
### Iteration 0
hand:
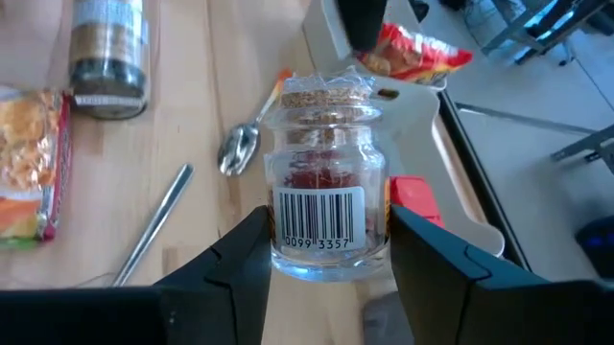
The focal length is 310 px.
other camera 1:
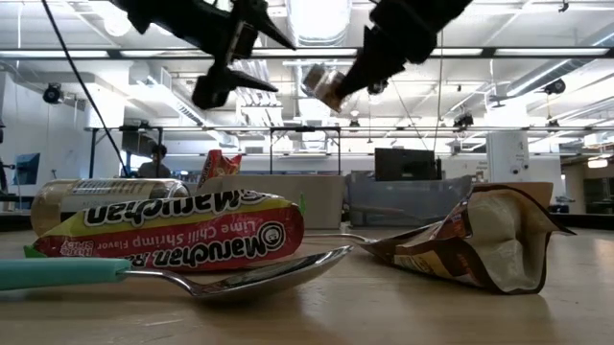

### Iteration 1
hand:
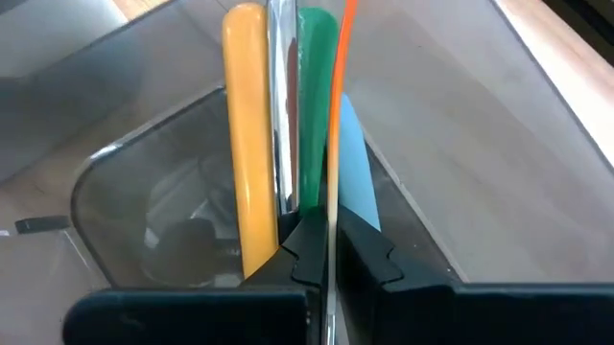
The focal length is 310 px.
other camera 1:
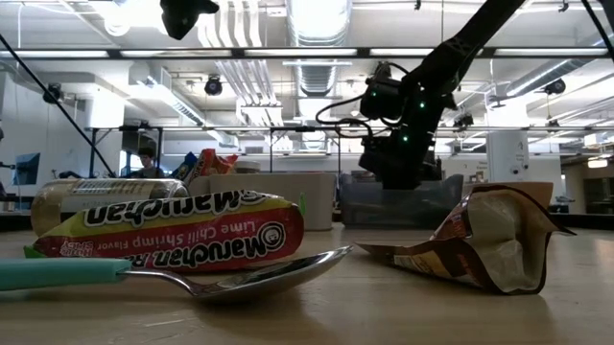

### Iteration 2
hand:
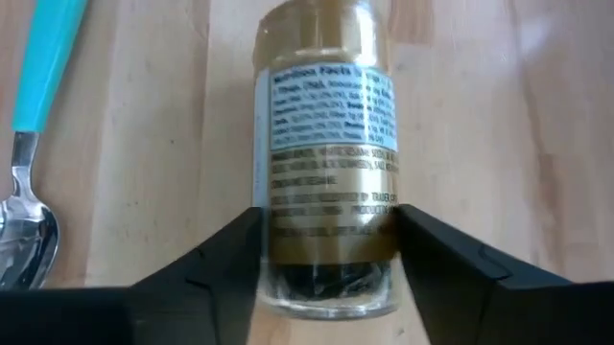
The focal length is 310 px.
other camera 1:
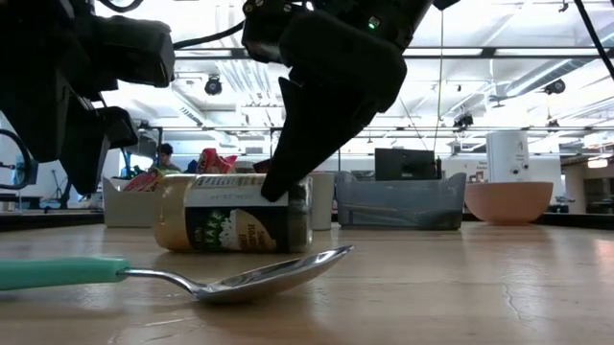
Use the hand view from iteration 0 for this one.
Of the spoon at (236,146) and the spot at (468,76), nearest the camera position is the spoon at (236,146).
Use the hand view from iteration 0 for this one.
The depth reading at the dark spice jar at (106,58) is 22.8 centimeters.
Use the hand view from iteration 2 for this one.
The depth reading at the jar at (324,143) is 9.2 centimeters.
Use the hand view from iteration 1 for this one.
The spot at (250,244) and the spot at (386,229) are 6.1 centimeters apart.
